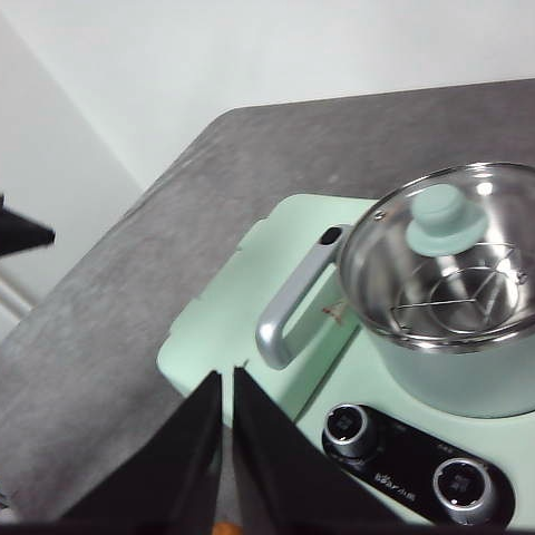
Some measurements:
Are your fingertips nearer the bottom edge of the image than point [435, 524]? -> no
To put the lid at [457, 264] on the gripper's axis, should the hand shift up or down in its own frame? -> down
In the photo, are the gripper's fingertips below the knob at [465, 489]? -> no
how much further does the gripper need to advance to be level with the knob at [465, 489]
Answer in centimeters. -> 12.5
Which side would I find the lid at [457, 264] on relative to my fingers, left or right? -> right
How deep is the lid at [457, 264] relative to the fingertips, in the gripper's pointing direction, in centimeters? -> 24.4
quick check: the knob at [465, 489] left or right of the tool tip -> right
